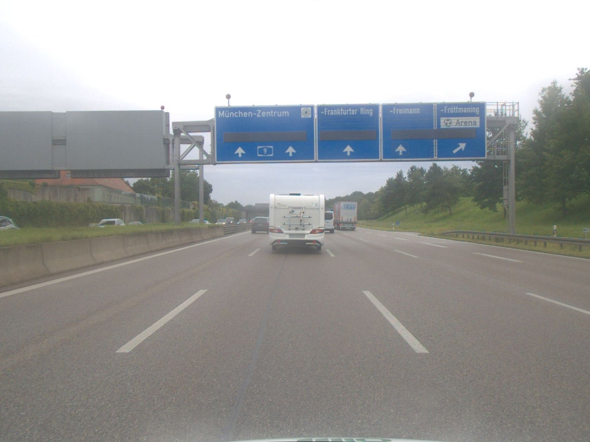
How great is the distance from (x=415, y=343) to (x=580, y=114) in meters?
48.8

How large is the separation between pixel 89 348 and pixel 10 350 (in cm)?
90

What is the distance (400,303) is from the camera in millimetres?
10904

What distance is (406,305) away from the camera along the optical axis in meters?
10.6

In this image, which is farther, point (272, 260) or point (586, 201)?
point (586, 201)

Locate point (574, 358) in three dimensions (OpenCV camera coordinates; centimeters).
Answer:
(314, 147, 660)

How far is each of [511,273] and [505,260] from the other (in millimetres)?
5795

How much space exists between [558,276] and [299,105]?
27322 mm

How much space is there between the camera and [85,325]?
28.3ft

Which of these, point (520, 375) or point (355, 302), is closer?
point (520, 375)

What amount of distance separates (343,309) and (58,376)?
5.30 m

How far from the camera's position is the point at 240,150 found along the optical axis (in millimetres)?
41215

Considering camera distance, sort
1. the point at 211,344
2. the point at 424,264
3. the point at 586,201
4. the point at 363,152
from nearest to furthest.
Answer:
the point at 211,344, the point at 424,264, the point at 363,152, the point at 586,201

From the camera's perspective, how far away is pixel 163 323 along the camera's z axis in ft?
28.7

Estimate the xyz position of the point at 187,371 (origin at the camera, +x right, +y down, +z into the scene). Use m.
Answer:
(-1.09, 1.45, 6.05)

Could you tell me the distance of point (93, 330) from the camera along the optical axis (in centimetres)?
814

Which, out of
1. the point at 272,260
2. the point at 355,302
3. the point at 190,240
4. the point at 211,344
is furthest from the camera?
the point at 190,240

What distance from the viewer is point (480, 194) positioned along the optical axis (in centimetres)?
7327

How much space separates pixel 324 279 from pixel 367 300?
12.9 ft

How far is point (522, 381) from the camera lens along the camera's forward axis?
556 centimetres

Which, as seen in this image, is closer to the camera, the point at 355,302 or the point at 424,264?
the point at 355,302

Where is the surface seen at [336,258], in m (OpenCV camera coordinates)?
(1.61, 1.41, 23.23)

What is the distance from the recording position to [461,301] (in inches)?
440
